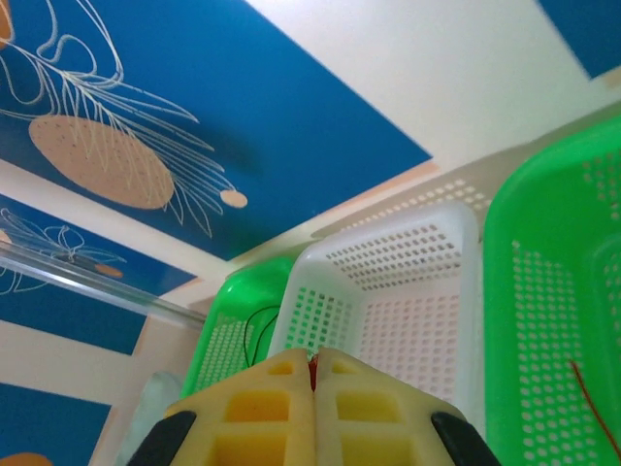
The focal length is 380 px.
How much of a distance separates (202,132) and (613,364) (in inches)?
15.44

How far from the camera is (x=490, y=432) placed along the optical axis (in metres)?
0.231

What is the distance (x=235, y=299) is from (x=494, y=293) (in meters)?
0.513

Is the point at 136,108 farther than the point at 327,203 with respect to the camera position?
No

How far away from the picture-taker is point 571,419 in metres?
0.255

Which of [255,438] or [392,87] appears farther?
[392,87]

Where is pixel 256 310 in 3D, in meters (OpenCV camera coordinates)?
(-0.097, 0.143, 0.710)

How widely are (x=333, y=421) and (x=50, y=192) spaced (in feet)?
2.052

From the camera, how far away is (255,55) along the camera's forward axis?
28.6cm

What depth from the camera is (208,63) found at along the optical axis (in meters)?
0.300

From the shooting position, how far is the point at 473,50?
0.250 metres

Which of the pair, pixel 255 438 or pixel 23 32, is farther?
pixel 23 32

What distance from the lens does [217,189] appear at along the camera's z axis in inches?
18.12

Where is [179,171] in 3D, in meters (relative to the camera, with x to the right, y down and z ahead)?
(-0.149, -0.072, 0.442)

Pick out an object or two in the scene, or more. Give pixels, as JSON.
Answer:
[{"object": "red cable", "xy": [311, 362]}]

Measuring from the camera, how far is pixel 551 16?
22.3 cm

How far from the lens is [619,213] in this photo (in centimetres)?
29.7

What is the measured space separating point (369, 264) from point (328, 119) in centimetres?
19.4
